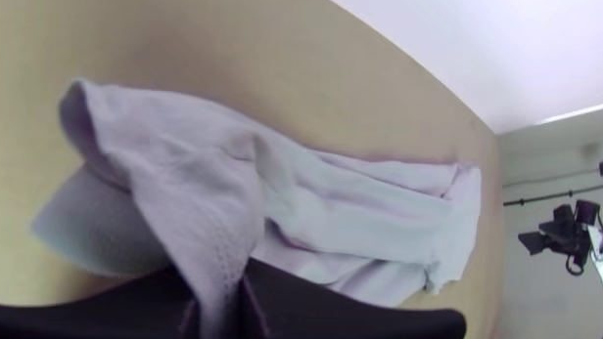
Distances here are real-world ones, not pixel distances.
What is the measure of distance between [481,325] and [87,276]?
0.853 metres

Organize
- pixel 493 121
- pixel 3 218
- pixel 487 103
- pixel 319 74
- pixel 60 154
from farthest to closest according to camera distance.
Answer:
pixel 493 121 > pixel 487 103 > pixel 319 74 > pixel 60 154 > pixel 3 218

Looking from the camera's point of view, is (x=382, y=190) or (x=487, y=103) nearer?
(x=382, y=190)

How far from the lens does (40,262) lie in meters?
0.134

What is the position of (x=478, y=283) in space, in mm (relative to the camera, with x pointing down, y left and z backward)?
(247, -411, -656)

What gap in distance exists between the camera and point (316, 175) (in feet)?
0.935

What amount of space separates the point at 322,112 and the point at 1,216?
10.73 inches

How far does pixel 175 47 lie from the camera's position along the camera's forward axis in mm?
215

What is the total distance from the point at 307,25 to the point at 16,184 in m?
0.299

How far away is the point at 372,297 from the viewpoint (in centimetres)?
33.0

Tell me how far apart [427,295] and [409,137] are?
0.223 meters

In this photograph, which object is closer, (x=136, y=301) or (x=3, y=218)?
(x=136, y=301)

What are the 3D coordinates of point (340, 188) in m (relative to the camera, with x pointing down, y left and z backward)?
(0.017, -0.035, -0.307)

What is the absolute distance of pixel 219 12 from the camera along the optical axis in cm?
24.9

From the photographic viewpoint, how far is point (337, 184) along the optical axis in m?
0.303

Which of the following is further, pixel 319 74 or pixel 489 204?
pixel 489 204

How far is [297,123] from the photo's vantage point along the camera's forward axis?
0.948 feet

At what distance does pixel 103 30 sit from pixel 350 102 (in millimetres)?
254

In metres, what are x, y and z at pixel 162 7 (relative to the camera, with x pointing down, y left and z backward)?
(-0.121, 0.095, -0.212)

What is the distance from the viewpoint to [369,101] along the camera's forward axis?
0.387 meters

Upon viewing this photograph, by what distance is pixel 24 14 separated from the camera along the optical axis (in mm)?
139

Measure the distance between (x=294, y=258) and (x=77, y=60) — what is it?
209 mm

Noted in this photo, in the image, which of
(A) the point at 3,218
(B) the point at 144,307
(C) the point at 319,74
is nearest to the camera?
(B) the point at 144,307
